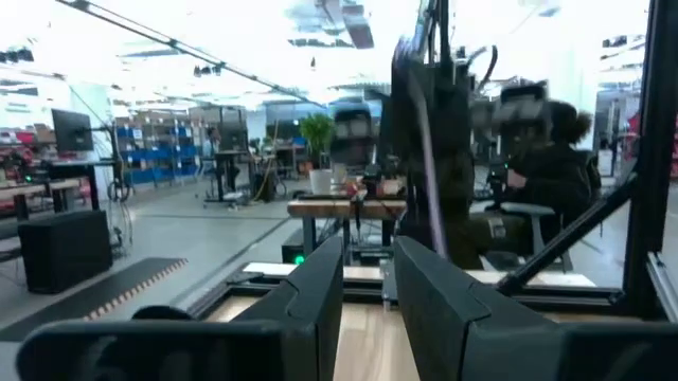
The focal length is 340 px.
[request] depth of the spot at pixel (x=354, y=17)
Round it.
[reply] 4.4 m
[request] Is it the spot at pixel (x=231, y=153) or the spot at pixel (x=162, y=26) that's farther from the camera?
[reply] The spot at pixel (x=231, y=153)
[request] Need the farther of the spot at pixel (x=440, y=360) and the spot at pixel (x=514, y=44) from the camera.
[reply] The spot at pixel (x=514, y=44)
